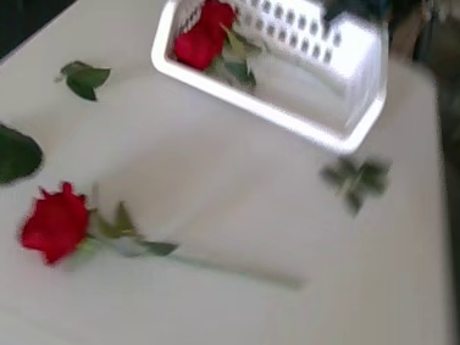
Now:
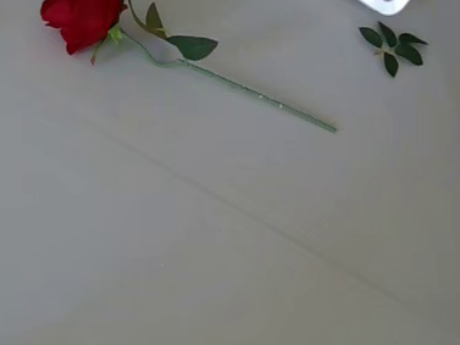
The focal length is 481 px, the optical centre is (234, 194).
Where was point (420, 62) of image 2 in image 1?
[384, 190]
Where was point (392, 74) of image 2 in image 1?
[356, 210]
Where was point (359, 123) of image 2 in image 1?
[326, 274]
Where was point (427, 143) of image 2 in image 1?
[396, 278]
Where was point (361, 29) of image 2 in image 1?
[323, 170]
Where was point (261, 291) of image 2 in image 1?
out of view
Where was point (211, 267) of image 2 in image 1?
out of view
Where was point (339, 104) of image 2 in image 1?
[305, 257]
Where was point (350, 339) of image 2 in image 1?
out of view
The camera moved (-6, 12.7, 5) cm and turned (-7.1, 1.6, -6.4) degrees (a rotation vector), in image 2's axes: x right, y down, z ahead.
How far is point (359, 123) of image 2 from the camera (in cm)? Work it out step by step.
Same point in image 1: (326, 274)
Lens distortion: small
Without the rotation = (326, 274) rotated by (7.1, -1.6, 6.4) degrees = (305, 222)
Disparity in y = 222 - 123 = 99 px
Pixels from centre = 222 - 194 = 28 px
Depth = (focal length × move down - pixels from centre × move ahead) / disparity = (481 × 12.7 - 28 × 5) / 99 = (6108.7 - 140) / 99 = 5968.7 / 99 = 60.3 cm
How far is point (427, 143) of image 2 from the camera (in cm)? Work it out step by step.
Same point in image 1: (396, 278)
Lens distortion: small
Without the rotation = (396, 278) rotated by (7.1, -1.6, 6.4) degrees = (372, 234)
Disparity in y = 234 - 143 = 91 px
Pixels from centre = 234 - 194 = 40 px
Depth = (focal length × move down - pixels from centre × move ahead) / disparity = (481 × 12.7 - 40 × 5) / 91 = (6108.7 - 200) / 91 = 5908.7 / 91 = 64.9 cm
